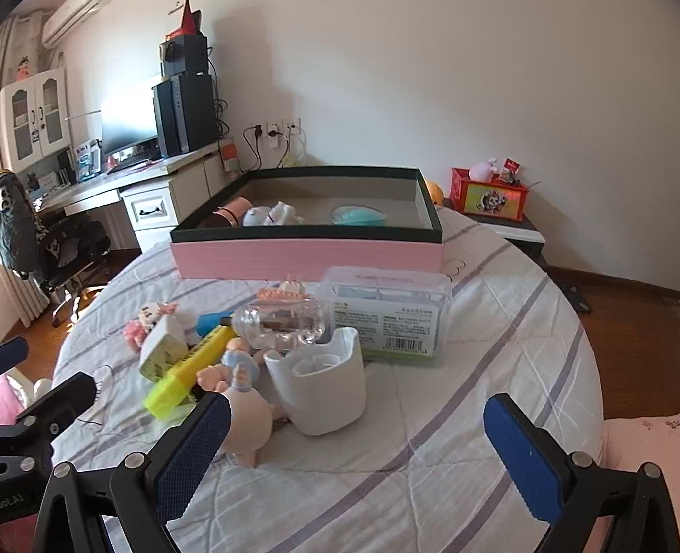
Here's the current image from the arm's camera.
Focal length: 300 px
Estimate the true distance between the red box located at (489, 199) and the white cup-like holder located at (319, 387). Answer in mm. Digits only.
1285
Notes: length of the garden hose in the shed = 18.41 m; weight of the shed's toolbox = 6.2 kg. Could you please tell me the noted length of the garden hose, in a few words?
18.41 m
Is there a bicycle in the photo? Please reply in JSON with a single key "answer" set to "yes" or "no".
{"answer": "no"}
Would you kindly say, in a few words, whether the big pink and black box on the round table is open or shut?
Open at the top
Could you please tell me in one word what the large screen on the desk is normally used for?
Displaying
